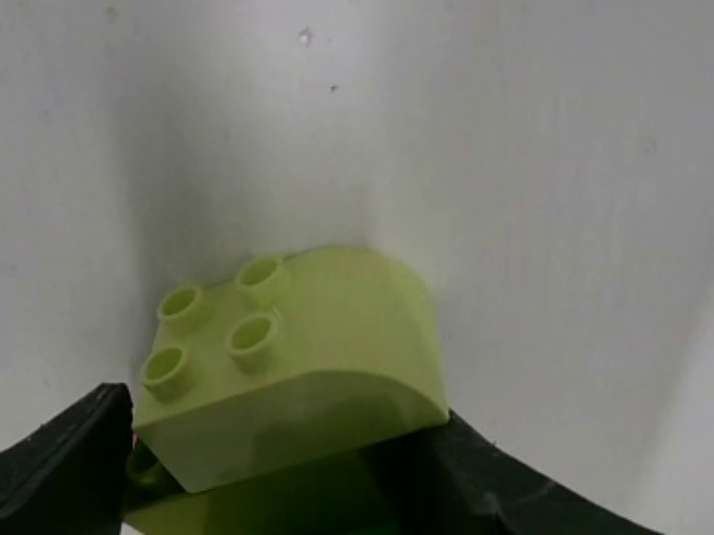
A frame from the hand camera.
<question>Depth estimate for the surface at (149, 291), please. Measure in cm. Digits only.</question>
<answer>13.8</answer>
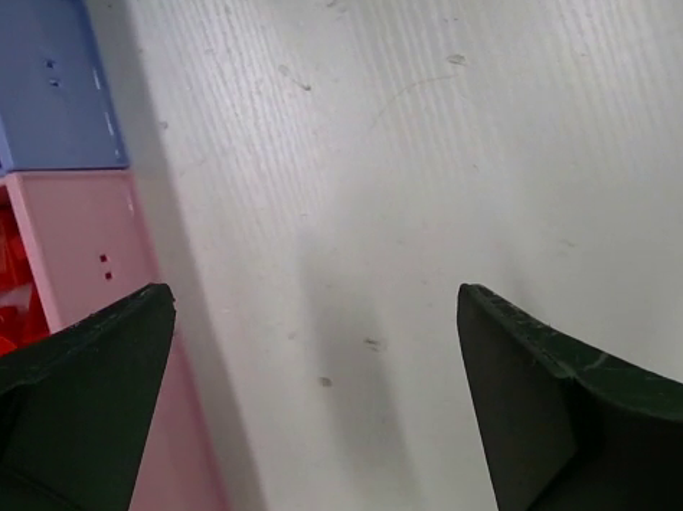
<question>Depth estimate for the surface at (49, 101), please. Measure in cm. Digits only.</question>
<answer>19.4</answer>
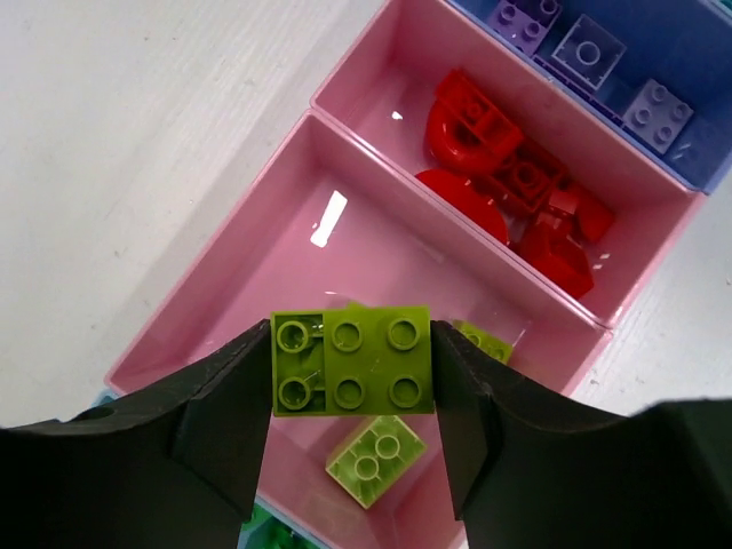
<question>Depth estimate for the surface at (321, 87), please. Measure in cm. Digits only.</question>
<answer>19.2</answer>
